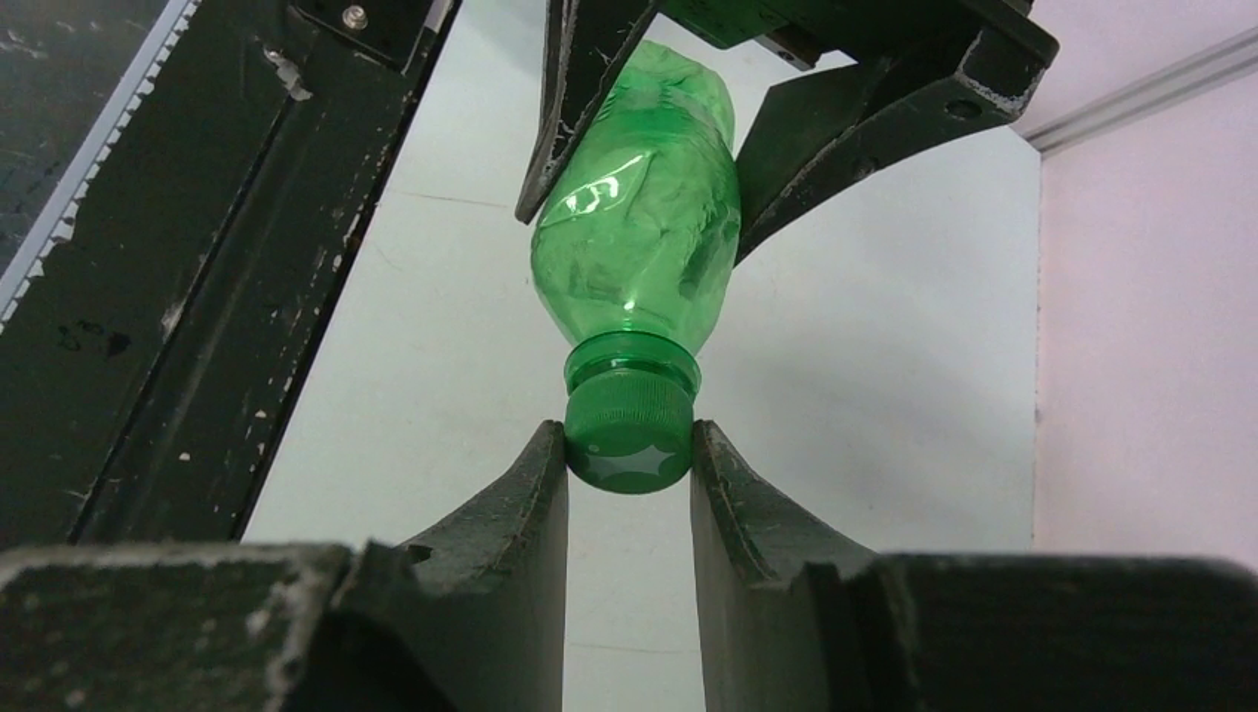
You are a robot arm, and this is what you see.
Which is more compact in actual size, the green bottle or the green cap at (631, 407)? The green cap
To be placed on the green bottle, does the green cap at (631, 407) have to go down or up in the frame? Up
